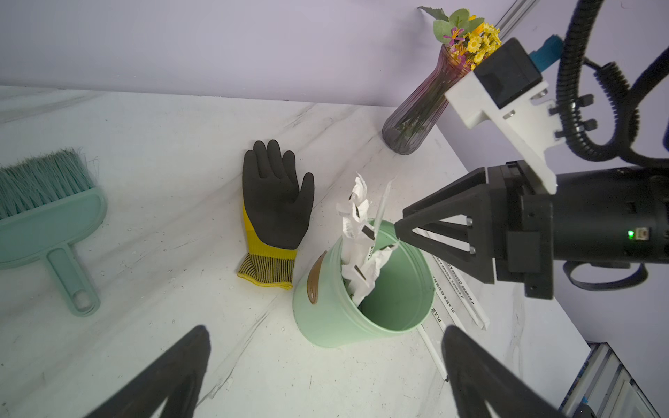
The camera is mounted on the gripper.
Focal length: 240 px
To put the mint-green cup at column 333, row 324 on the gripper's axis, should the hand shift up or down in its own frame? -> Down
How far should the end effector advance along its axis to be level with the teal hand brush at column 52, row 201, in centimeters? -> 18.2 centimeters
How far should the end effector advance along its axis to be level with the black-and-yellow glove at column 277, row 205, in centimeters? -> 27.0 centimeters
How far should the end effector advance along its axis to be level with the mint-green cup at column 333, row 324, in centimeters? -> 9.6 centimeters
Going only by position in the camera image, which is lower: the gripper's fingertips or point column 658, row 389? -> Point column 658, row 389
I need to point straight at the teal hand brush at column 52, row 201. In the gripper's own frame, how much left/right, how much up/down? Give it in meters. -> Left 0.320 meters; down 0.030 meters
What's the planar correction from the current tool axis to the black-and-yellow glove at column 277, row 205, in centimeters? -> Left 8.1 centimeters; down 7.9 centimeters
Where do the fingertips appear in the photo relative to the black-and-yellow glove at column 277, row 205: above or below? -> Below
